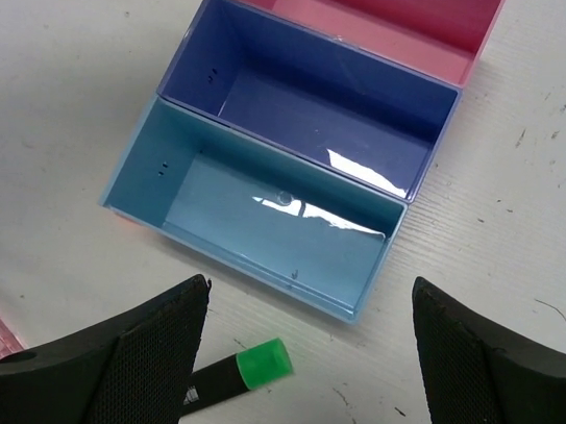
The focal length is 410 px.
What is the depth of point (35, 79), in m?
0.332
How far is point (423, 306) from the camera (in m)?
0.130
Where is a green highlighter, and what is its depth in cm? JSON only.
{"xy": [237, 375], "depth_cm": 28.2}
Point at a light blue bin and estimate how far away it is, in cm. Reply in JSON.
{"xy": [263, 220], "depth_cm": 30.3}
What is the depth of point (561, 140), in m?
0.298
